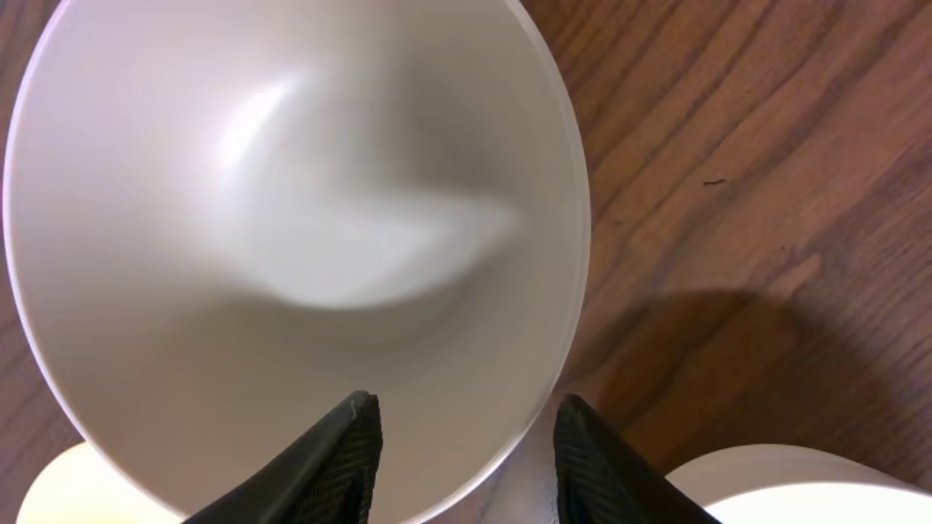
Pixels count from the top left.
left or right from the jaws to the white bowl at pixel 296,189 ... Left.
in-hand camera vertical offset from the tool axis to the white bowl at pixel 296,189 ... Up: 0.7 inches.
depth at the white bowl at pixel 296,189 ... 7.3 inches.
